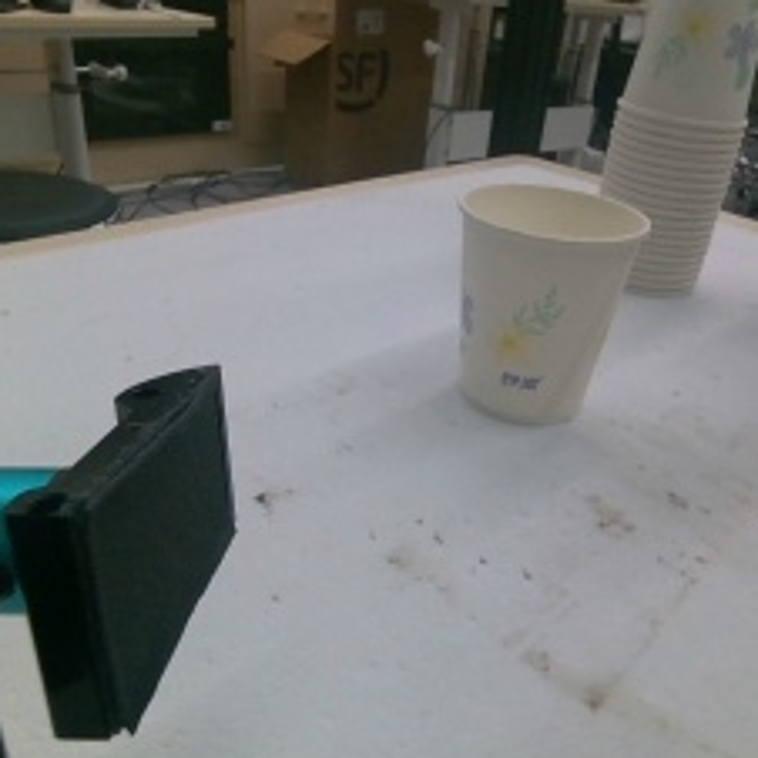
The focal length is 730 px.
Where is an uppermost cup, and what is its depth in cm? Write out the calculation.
Pixel: (695, 62)
Edge pixels: (637, 48), (757, 63)
Apparent span = sqrt((757 - 637)^2 + (63 - 48)^2) = 121 px
Real span: about 6.2 cm
Depth = focal length * real span / apparent span = 730 * 6.2 / 121 = 37.4 cm
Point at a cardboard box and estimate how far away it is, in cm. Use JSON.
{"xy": [350, 51], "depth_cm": 240.3}
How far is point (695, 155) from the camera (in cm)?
39.1
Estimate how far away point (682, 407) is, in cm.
32.2
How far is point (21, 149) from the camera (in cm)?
179.7
